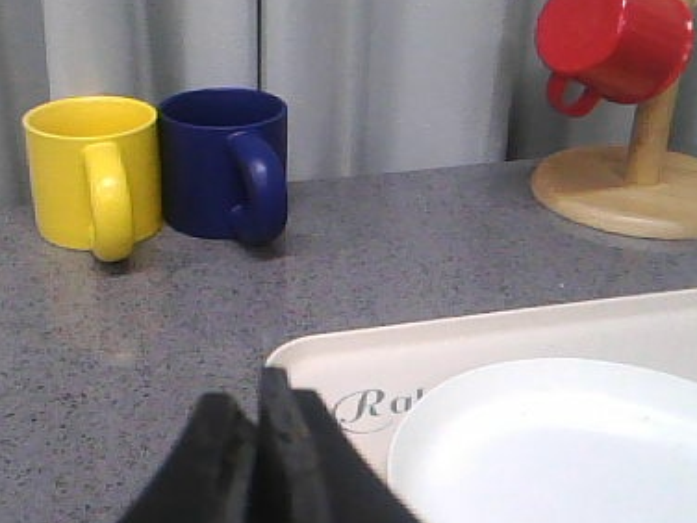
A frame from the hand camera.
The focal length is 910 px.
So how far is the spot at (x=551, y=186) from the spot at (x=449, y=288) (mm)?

161 millimetres

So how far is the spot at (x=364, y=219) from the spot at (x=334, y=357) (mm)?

182 millimetres

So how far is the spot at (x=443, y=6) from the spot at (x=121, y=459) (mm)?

422 millimetres

